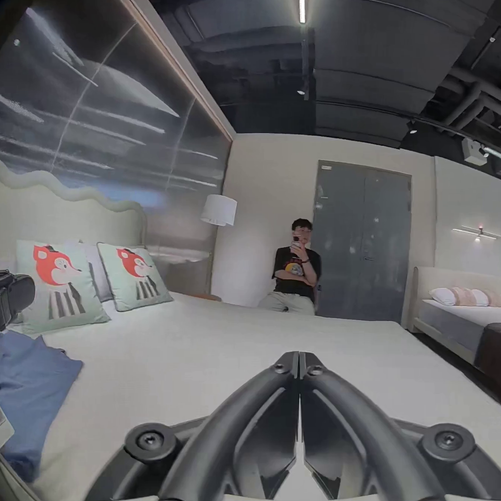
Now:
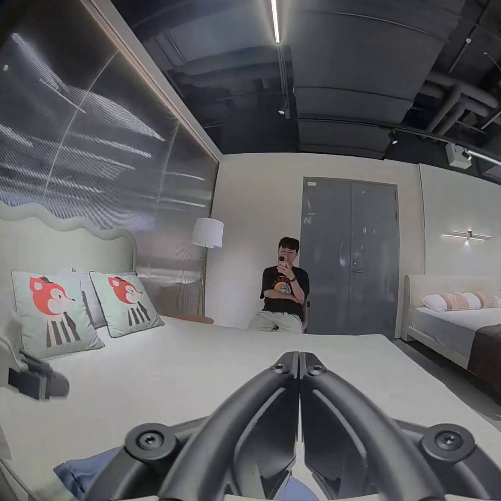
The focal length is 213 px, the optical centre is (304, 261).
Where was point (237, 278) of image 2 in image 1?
[245, 259]
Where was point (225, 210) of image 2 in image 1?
[237, 190]
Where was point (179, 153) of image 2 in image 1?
[192, 130]
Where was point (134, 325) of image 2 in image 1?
[142, 299]
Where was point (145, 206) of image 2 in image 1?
[156, 180]
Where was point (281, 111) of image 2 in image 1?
[301, 92]
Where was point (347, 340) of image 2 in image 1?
[361, 325]
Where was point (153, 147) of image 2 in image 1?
[166, 123]
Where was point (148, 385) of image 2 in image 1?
[157, 363]
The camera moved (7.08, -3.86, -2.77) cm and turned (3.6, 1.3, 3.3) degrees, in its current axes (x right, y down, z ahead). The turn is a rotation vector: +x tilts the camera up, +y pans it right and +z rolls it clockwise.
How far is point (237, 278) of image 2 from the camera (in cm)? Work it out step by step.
Same point in image 1: (245, 259)
Lens distortion: small
Without the rotation = (245, 259) rotated by (-3.6, -1.3, -3.3) degrees = (240, 276)
Disparity in x = 240 - 237 = 3 px, too small to triangulate
Estimated depth ≈ 289.6 cm
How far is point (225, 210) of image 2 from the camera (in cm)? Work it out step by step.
Same point in image 1: (237, 190)
Lens distortion: too large to triangulate
Estimated depth ≈ 298.2 cm
